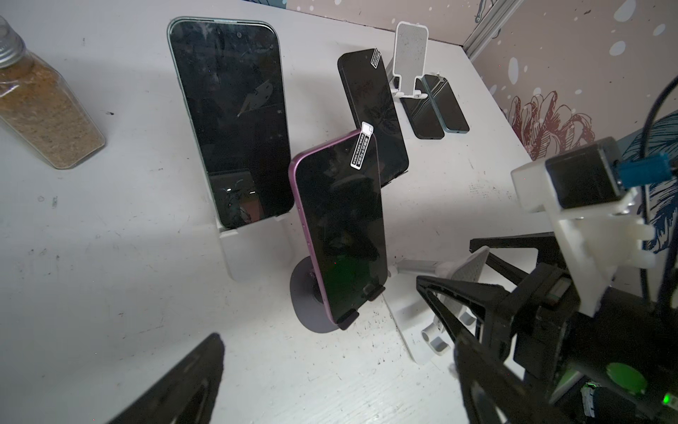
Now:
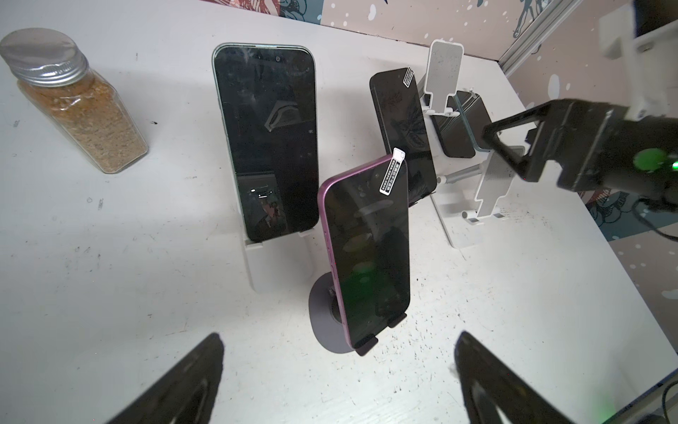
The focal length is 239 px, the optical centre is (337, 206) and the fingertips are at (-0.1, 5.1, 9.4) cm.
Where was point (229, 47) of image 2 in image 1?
[184, 21]
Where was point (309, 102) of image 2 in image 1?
[275, 81]
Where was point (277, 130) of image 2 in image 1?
[243, 111]
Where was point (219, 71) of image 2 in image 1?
[176, 47]
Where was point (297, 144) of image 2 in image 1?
[266, 125]
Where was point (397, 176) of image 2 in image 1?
[367, 152]
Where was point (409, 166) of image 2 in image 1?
[381, 148]
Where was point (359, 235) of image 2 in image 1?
[333, 212]
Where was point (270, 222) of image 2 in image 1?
[244, 207]
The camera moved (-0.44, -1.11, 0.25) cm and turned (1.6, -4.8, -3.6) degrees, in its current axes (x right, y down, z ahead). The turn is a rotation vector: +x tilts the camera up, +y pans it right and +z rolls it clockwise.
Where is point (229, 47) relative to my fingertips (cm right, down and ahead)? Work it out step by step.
Same point in image 1: (184, 21)
Lens distortion: small, but non-square pixels can throw off triangulation
Estimated depth ≈ 15.2 cm
Right of the camera ≈ -6.9 cm
Down from the camera ≈ -9.5 cm
From the fingertips = (right, down, depth) − fingertips = (-6.9, -9.5, 15.2) − (-0.1, 5.1, 9.4) = (-6.8, -14.6, 5.8) cm
Would the fingertips close on that exact spot? no
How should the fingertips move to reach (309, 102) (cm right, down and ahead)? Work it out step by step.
Same point in image 1: (275, 81)
Lens distortion: small, but non-square pixels can throw off triangulation
Estimated depth ≈ 18.9 cm
Right of the camera ≈ -2.2 cm
Down from the camera ≈ -7.7 cm
From the fingertips = (right, down, depth) − fingertips = (-2.2, -7.7, 18.9) − (-0.1, 5.1, 9.4) = (-2.1, -12.8, 9.5) cm
Would the fingertips close on that exact spot? no
